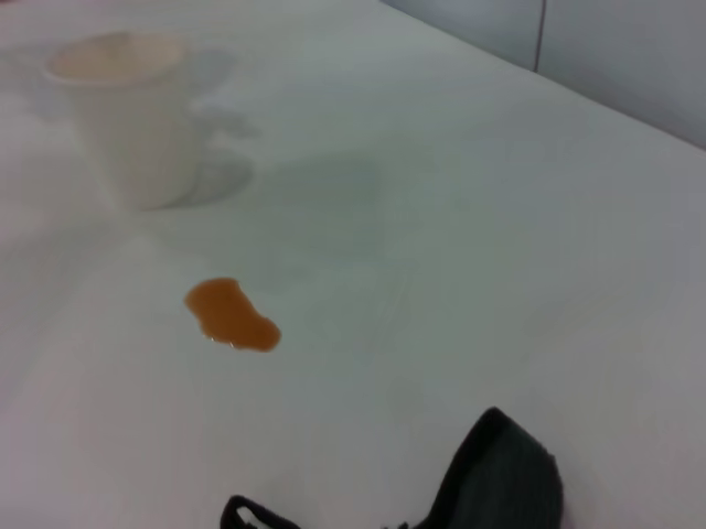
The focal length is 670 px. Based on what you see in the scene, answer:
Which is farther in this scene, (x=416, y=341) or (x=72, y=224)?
(x=72, y=224)

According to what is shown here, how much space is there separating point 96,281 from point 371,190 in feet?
0.526

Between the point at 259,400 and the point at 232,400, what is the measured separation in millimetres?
11

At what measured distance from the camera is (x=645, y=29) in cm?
42.5

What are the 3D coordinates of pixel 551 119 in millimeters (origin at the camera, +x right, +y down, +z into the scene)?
(129, -100, 456)

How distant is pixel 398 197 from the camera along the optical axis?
390 mm

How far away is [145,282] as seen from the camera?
337mm

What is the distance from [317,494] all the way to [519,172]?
0.243m

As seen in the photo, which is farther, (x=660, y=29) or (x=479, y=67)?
(x=479, y=67)

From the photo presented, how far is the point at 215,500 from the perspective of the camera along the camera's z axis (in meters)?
0.239

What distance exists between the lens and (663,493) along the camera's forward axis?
9.34 inches

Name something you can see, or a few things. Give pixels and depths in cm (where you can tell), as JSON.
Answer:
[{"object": "stain", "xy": [232, 314], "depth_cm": 31.6}, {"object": "rag", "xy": [502, 474]}, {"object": "cup", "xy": [127, 116], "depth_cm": 34.5}]

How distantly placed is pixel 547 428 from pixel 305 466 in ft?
0.310

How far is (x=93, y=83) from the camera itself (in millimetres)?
331

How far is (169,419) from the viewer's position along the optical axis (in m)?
0.269

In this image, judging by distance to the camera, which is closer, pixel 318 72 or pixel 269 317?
pixel 269 317

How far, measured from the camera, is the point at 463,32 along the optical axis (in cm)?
57.3

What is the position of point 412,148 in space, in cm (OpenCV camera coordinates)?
(3.4, -7.7, 43.5)
